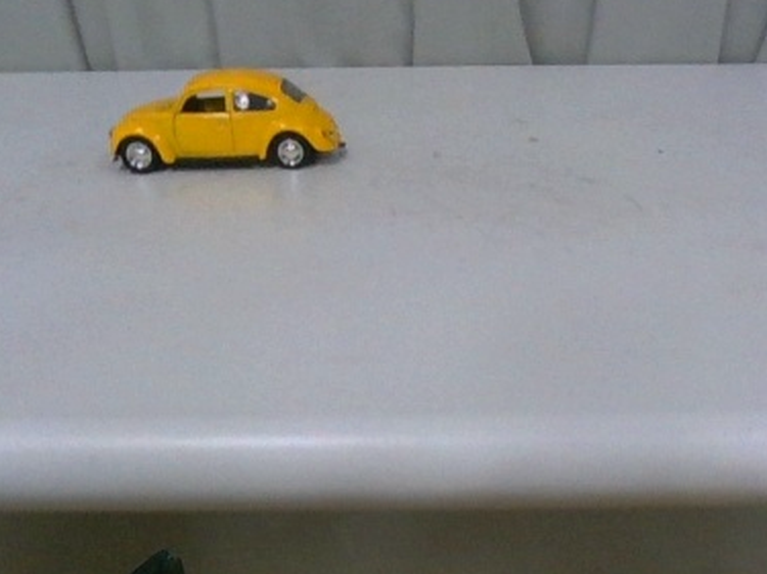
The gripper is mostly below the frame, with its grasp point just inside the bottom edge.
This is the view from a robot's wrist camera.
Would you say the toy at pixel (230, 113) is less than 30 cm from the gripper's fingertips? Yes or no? No
